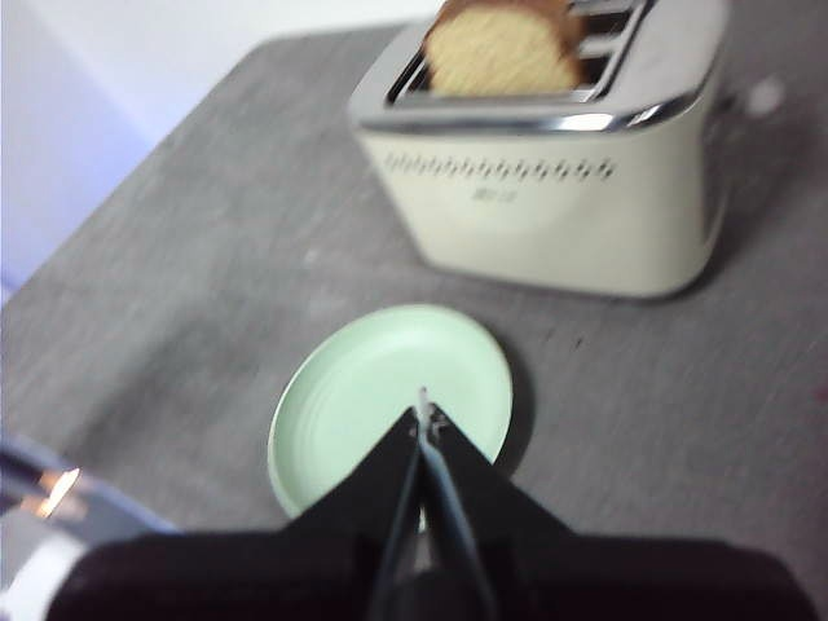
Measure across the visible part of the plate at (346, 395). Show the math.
Actual span ≈ 19.7 cm
Edge pixels: (270, 432), (507, 365)
Span in pixels = √((507 − 270)² + (432 − 365)²) = 246 px
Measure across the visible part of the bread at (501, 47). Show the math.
Actual span ≈ 10.1 cm
Edge pixels: (423, 47), (576, 47)
Span in pixels = 576 − 423 = 153 px
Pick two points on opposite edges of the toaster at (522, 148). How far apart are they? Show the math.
Actual span ≈ 23.4 cm
Edge pixels: (364, 148), (716, 148)
Span in pixels = 716 − 364 = 352 px
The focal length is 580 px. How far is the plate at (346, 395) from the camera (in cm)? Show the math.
Distance = focal length × actual span ÷ span in pixels = 580 × 19.7 ÷ 246 = 46.4 cm
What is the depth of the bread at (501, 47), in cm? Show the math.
Distance = focal length × actual span ÷ span in pixels = 580 × 10.1 ÷ 153 = 38.3 cm
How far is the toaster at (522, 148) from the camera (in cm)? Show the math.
Distance = focal length × actual span ÷ span in pixels = 580 × 23.4 ÷ 352 = 38.6 cm
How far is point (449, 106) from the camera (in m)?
0.379
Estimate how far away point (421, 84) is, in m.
0.415
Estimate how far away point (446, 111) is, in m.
0.377
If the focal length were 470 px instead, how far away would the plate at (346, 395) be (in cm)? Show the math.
Distance = focal length × actual span ÷ span in pixels = 470 × 19.7 ÷ 246 = 37.6 cm
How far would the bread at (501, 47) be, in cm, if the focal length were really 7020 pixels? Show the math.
Distance = focal length × actual span ÷ span in pixels = 7020 × 10.1 ÷ 153 = 463.4 cm
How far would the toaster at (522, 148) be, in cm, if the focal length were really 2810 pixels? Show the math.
Distance = focal length × actual span ÷ span in pixels = 2810 × 23.4 ÷ 352 = 186.8 cm
